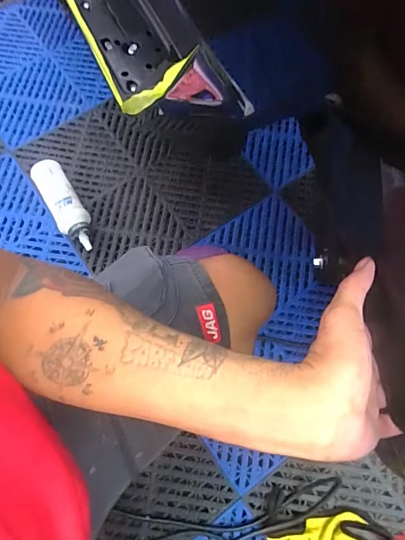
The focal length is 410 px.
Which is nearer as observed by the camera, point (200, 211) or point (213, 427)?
point (213, 427)

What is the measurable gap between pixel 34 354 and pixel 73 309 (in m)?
0.038

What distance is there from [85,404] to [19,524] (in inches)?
3.02

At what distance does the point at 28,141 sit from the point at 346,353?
89.1 cm

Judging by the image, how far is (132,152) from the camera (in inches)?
36.51

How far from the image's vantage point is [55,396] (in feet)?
0.920

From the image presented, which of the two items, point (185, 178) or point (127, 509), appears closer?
point (127, 509)

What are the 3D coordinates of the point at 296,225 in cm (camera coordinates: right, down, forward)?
(19.2, -9.2, 83.8)

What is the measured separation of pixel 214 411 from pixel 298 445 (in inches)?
2.12

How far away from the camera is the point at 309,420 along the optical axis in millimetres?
242

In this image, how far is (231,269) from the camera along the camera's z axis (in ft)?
1.588

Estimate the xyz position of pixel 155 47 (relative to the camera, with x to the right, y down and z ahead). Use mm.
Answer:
(-72, -340, 626)

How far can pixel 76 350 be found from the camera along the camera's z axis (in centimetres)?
26.7

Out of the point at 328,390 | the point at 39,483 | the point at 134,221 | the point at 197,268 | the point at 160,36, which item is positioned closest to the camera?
the point at 328,390

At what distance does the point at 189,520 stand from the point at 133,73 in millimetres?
694

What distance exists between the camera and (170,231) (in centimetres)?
83.4

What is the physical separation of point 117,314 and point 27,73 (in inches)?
38.49

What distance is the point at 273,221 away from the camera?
2.787 feet

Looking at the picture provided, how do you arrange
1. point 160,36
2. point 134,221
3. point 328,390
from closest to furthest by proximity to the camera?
point 328,390, point 160,36, point 134,221

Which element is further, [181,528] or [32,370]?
[181,528]

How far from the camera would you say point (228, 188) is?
887mm

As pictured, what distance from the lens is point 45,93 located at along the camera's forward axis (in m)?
0.999

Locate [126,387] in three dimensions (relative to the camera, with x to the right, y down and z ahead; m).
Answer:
(-0.050, 0.076, 0.266)
